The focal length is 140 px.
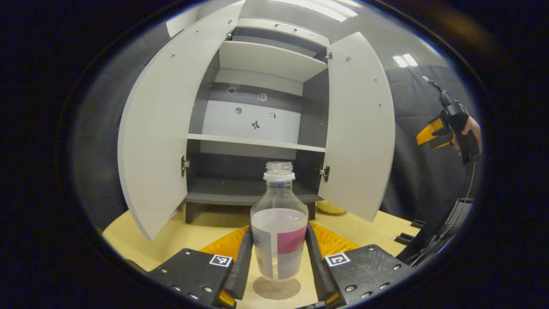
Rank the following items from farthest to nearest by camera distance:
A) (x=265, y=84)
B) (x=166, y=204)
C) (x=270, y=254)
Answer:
1. (x=265, y=84)
2. (x=166, y=204)
3. (x=270, y=254)

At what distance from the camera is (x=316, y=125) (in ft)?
1.904

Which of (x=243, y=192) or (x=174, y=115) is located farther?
(x=243, y=192)

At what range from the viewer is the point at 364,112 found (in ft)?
1.052

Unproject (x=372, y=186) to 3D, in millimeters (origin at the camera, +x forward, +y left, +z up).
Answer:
(282, -253, -91)

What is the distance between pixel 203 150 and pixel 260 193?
0.332m

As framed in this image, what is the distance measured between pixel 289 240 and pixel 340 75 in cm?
59.0

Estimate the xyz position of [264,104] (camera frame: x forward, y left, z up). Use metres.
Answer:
(0.681, 0.054, 0.308)

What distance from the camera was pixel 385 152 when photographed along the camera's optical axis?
256 millimetres

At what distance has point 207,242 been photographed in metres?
0.294

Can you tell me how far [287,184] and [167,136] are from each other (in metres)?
0.261

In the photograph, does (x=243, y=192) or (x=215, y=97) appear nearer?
(x=243, y=192)

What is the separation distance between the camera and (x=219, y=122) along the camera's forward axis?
24.05 inches

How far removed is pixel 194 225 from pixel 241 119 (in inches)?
22.53

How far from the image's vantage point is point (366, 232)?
0.365 metres

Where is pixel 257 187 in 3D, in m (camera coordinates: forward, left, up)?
(0.532, 0.072, -0.142)

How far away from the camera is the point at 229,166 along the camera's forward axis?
1.979 ft

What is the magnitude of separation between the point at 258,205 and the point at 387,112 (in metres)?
0.371

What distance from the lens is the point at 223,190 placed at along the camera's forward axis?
45.1cm

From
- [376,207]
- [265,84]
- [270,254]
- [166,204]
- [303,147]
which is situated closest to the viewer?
[270,254]

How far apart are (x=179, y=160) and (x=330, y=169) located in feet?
1.553

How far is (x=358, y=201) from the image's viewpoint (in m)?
0.313

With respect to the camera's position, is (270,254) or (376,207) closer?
(270,254)
